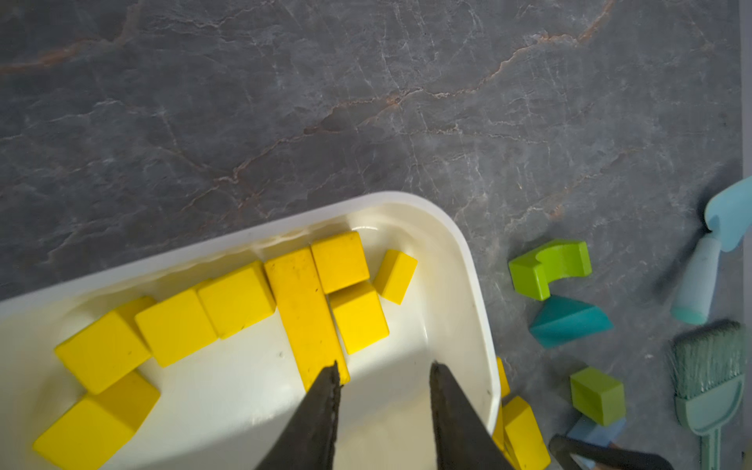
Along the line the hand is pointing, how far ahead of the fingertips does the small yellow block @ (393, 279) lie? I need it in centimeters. 8.0 centimeters
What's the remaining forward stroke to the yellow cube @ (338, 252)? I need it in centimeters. 7.9 centimeters
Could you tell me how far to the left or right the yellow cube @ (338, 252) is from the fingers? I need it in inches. left by 1.0 inches
